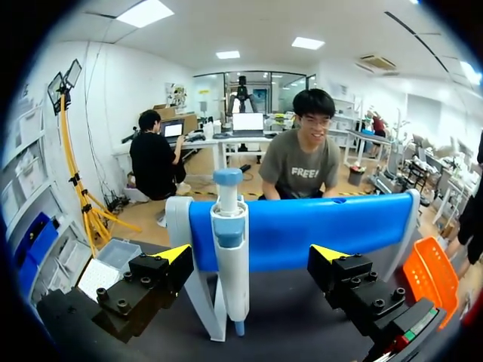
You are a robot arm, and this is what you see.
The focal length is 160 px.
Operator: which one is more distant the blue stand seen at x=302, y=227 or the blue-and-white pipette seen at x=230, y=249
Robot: the blue stand
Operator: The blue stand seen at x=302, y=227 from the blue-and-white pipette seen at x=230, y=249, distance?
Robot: 64 mm
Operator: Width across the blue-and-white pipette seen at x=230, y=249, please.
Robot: 22 mm
